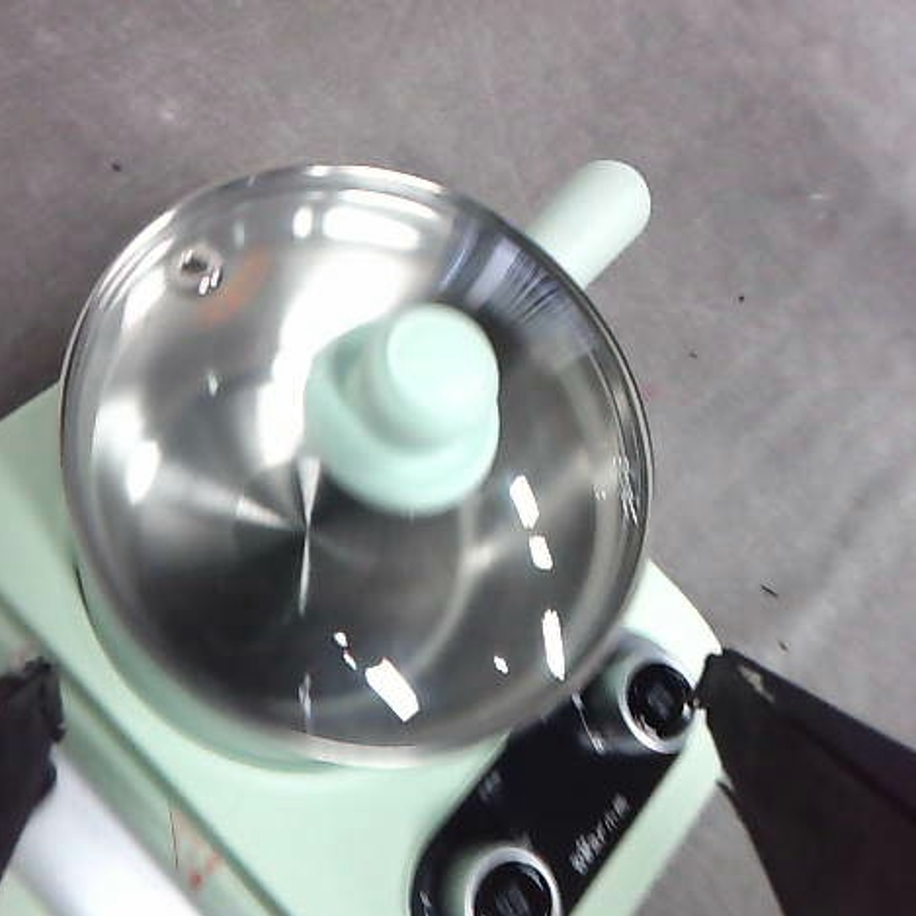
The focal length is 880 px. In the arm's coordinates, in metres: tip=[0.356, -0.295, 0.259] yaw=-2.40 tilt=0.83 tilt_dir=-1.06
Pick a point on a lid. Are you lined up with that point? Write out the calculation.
Lid: at (354, 452)
Where the gripper would land if it went straight down: (297, 759)
Gap right in the picture ≈ 0.006 m
Gap up in the picture ≈ 0.063 m
Picture right, in the arm's axes = (cos(yaw), sin(yaw)) = (cos(-2.40), sin(-2.40)) = (-0.737, -0.675)
Picture up, in the arm's axes = (-sin(yaw), cos(yaw)) = (0.675, -0.737)
Move = gap right · picture right + gap up · picture up = 0.006 · (-0.737, -0.675) + 0.063 · (0.675, -0.737) = (0.038, -0.050) m
New position = tip + move = (0.356, -0.295) + (0.038, -0.050) = (0.394, -0.345) m
Distance to move = √(0.038² + (-0.050)²) = 0.063 m
Lined up (within 0.02 m)? 0.063 ≥ 0.02, so no
